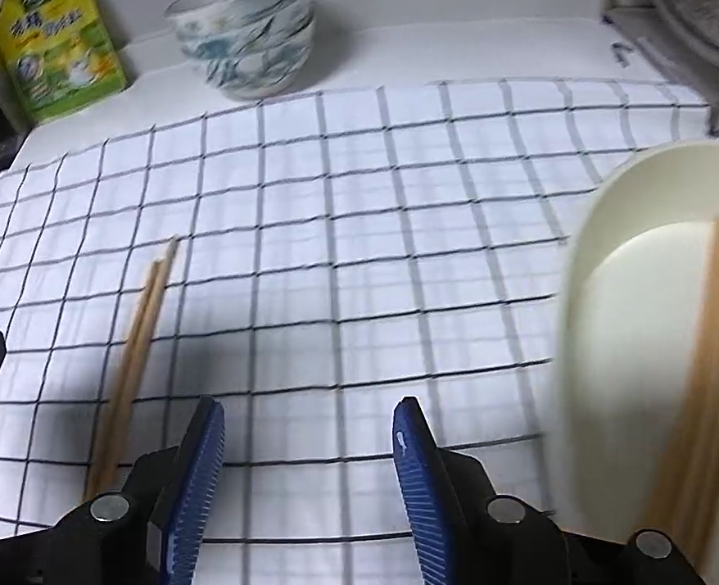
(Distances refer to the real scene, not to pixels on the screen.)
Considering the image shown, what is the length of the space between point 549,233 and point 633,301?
7.7 cm

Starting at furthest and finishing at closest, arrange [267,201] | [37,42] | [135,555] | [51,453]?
1. [37,42]
2. [267,201]
3. [51,453]
4. [135,555]

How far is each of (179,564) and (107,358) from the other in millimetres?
240

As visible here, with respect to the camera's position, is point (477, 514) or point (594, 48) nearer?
point (477, 514)

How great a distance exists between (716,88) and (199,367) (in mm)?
452

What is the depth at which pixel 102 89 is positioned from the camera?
17.98 inches

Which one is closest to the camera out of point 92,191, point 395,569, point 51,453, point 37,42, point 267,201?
point 395,569

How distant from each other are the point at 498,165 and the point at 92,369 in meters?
0.30

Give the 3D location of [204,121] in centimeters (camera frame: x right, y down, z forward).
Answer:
(-12.2, -13.7, 37.3)

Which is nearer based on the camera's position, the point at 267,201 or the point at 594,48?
the point at 267,201

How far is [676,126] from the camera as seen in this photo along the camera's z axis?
33.0 cm

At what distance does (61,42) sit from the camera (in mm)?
412

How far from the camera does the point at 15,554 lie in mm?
58

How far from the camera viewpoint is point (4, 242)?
1.143ft

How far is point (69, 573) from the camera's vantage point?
5.4 centimetres

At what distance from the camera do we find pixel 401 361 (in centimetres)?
25.9

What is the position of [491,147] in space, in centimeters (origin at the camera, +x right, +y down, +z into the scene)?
(9.7, -10.4, 34.5)

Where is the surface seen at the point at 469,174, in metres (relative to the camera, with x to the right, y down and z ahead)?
(0.076, -0.080, 0.333)

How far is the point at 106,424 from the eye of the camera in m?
0.25

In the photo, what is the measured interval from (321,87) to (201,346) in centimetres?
26.0

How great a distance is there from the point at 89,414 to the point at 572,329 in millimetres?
265

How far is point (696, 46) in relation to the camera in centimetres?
32.9

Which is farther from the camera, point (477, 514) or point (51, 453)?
point (51, 453)
